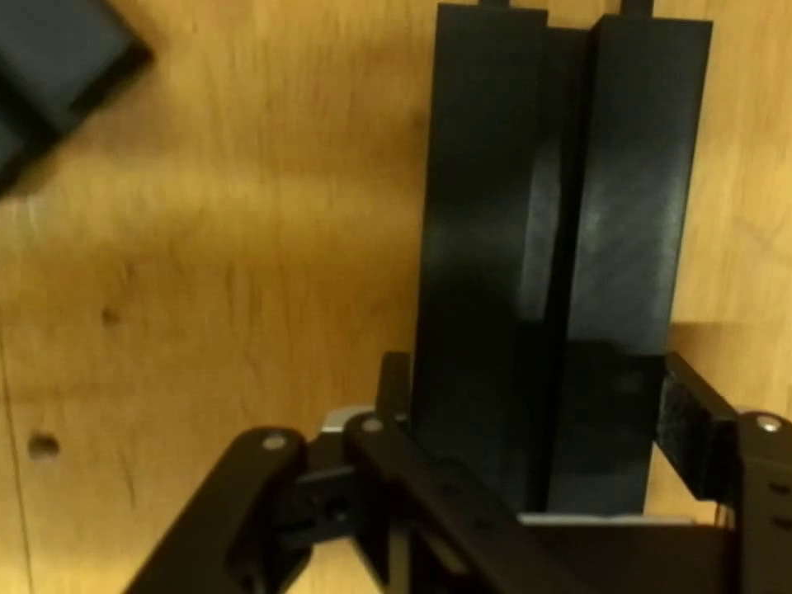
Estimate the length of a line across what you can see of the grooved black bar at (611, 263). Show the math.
Physical span ≈ 2.6 cm
Opposite edges: (575, 260), (675, 271)
Span in the image = sqrt((675 - 575)^2 + (271 - 260)^2) = 101 px
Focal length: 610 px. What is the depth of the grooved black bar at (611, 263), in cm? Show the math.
Distance = focal length * physical span / span in the image = 610 * 2.6 / 101 = 15.7 cm
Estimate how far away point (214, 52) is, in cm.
15.9
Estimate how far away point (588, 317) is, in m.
0.15
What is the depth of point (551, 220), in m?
0.16
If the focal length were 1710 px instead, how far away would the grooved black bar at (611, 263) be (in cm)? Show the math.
Distance = focal length * physical span / span in the image = 1710 * 2.6 / 101 = 44.0 cm
